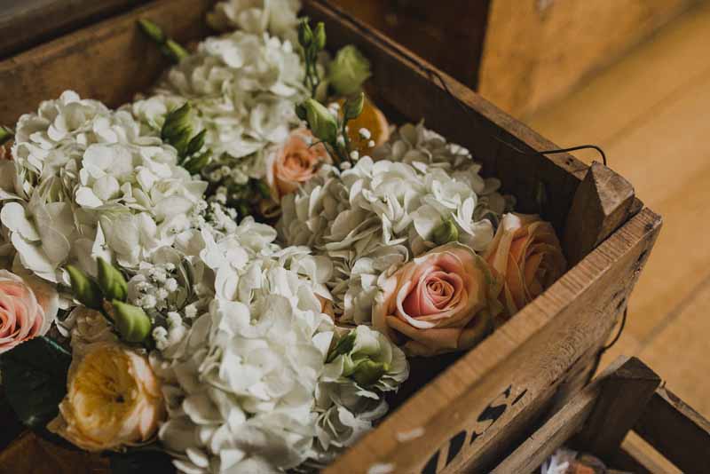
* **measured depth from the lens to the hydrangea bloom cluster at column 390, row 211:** 71.4 cm
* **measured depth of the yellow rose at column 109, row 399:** 62.8 cm
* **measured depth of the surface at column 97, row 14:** 90.5 cm
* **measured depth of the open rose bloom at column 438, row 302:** 68.3 cm
